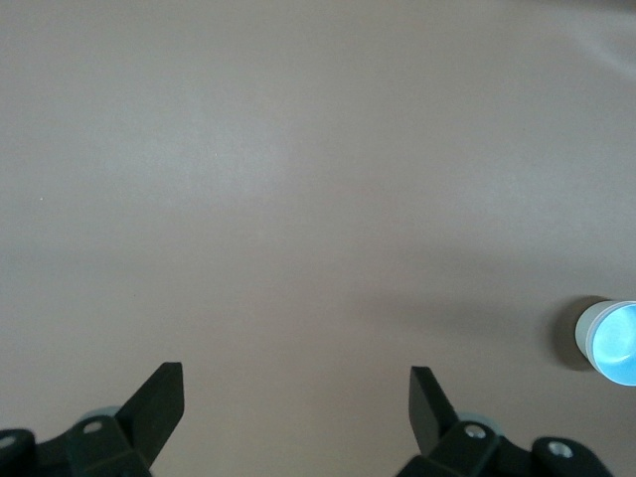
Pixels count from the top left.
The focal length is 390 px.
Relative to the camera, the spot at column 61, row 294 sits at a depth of 612 mm.
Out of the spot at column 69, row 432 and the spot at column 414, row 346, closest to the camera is the spot at column 69, row 432.
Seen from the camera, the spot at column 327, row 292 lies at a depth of 598 mm.
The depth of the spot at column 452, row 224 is 582 mm.
